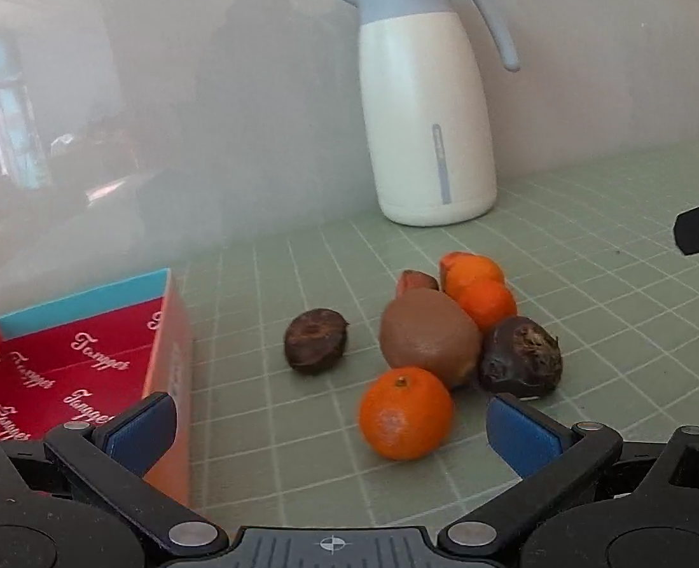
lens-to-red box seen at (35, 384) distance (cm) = 32
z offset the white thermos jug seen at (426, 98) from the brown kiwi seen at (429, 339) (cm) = 19
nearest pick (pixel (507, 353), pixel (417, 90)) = pixel (507, 353)
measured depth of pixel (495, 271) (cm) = 30
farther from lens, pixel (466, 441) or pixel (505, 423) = pixel (466, 441)
